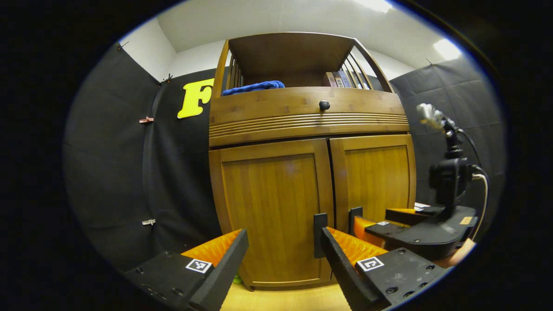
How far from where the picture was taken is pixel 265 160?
1.121 ft

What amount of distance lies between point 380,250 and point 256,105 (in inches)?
15.32

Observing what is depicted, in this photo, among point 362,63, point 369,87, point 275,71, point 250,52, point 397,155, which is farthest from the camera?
point 362,63

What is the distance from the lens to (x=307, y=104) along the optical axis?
0.350 m

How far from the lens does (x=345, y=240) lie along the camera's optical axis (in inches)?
3.95

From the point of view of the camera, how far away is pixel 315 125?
13.42 inches

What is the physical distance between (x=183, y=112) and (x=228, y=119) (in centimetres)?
69.3

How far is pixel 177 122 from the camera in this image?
0.785 m

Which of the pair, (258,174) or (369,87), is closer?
(258,174)

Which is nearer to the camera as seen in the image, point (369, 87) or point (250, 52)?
point (369, 87)

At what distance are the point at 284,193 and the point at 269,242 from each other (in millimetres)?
160

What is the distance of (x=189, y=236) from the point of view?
2.381 feet

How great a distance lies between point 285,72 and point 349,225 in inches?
36.09

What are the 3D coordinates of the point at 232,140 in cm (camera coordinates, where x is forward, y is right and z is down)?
(34.5, -10.6, -4.2)

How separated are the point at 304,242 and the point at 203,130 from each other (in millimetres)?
816

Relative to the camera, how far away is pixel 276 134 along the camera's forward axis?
0.342 metres

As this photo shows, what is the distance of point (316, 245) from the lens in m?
0.280

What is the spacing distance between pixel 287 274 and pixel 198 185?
27.58 inches

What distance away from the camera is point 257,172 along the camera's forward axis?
340 mm

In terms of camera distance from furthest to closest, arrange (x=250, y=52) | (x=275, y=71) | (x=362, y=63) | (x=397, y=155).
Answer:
(x=362, y=63) → (x=275, y=71) → (x=250, y=52) → (x=397, y=155)

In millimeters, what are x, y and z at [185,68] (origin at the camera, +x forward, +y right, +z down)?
(891, -800, -870)

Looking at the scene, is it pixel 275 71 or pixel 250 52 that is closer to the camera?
pixel 250 52

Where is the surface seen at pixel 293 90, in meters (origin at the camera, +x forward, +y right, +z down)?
(0.358, 0.043, -0.196)
